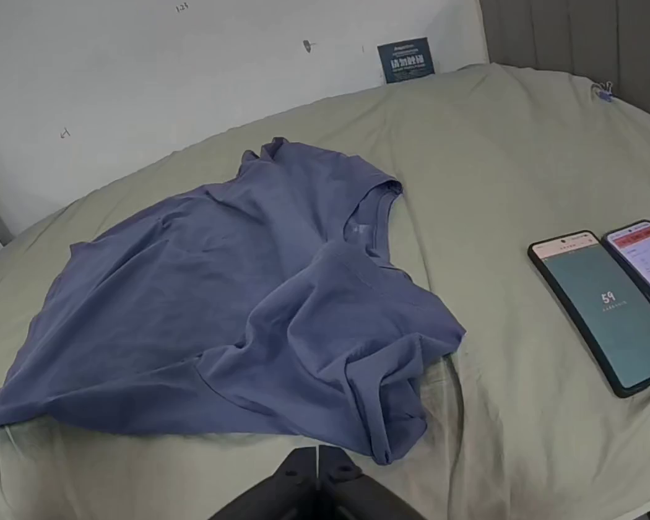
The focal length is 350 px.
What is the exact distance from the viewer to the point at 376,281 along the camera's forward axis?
270 millimetres

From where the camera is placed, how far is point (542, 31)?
24.73 inches

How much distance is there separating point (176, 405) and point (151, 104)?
119.7 cm

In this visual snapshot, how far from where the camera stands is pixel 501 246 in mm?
313

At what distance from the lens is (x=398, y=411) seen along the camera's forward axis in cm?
20.2

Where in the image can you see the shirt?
(233, 303)

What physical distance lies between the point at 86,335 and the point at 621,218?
0.645 m

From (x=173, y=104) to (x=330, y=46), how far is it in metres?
0.578

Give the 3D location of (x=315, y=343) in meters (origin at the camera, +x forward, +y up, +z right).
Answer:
(0.233, -0.057, -0.006)

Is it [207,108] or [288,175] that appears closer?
[288,175]

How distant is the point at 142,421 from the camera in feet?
0.802

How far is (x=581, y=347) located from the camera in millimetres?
210

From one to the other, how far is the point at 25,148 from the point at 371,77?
142.4 cm

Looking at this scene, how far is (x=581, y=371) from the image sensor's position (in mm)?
196

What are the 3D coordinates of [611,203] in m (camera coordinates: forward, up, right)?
(0.313, 0.075, 0.325)

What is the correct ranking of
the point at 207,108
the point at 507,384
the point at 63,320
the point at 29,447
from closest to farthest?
the point at 507,384 → the point at 29,447 → the point at 63,320 → the point at 207,108

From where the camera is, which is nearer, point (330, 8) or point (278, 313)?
point (278, 313)

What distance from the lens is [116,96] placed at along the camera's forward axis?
105.8 centimetres
